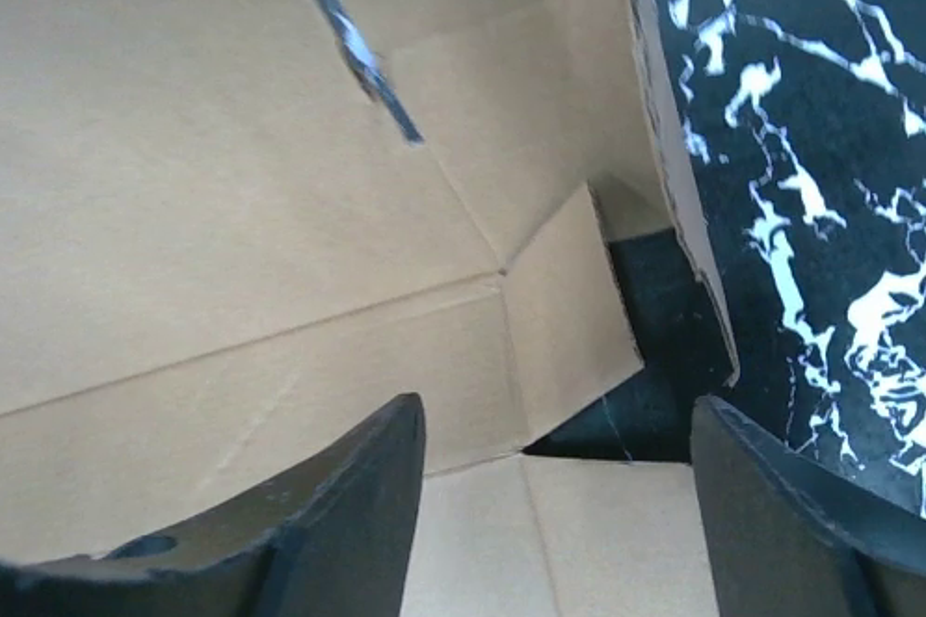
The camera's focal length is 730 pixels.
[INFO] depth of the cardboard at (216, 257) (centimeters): 20.5
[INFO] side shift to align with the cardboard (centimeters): left by 9.7
